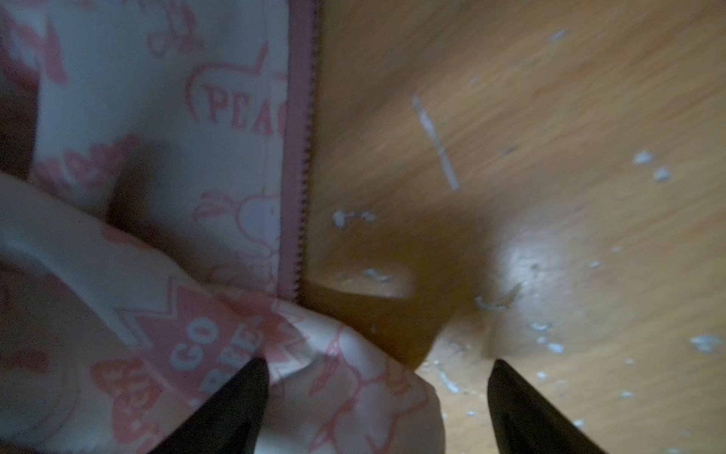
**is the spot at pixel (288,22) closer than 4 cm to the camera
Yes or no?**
no

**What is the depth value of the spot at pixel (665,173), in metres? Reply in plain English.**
The spot at pixel (665,173) sits 0.077 m from the camera.

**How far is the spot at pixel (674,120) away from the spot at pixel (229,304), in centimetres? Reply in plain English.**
The straight-line distance between the spot at pixel (674,120) and the spot at pixel (229,304) is 15.8 cm.

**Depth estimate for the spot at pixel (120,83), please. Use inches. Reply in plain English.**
The spot at pixel (120,83) lies at roughly 2.8 in from the camera.

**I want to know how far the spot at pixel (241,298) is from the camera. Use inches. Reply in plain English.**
The distance between the lens and the spot at pixel (241,298) is 4.0 in.

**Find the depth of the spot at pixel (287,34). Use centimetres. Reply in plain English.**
From the lens, the spot at pixel (287,34) is about 8.0 cm away.

